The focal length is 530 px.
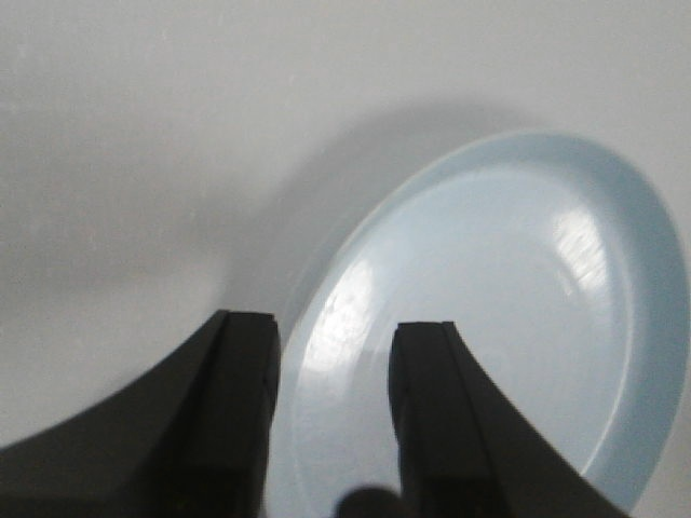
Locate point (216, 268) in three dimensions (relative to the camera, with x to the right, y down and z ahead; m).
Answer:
(-0.038, 0.010, 0.155)

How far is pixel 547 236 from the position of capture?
20.7 cm

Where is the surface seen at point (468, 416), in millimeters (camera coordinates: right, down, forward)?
(19, 29, 84)

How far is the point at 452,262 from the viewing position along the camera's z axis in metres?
0.190

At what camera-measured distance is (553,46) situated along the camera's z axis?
0.631 ft

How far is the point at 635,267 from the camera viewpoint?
22.7 cm

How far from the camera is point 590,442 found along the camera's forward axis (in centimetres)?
23.7

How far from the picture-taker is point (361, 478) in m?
0.189

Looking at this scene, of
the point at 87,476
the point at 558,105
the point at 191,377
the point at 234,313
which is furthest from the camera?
the point at 558,105

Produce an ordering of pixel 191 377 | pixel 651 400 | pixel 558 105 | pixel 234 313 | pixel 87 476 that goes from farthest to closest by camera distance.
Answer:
pixel 651 400, pixel 558 105, pixel 234 313, pixel 191 377, pixel 87 476

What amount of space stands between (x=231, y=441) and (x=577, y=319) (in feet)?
0.604

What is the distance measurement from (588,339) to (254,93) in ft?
0.563

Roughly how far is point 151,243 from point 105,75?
0.147ft

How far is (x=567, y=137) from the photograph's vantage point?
0.612 feet

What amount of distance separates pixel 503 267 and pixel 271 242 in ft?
0.301

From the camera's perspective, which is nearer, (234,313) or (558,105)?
(234,313)

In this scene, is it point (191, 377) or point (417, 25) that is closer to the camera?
point (191, 377)

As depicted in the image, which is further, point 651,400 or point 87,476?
point 651,400

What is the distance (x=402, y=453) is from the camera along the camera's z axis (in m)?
0.089

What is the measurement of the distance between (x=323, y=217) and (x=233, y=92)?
4.6 centimetres

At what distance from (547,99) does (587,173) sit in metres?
0.033

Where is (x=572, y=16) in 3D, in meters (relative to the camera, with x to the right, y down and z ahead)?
(0.082, -0.079, 0.194)

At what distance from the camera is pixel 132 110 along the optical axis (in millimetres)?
139
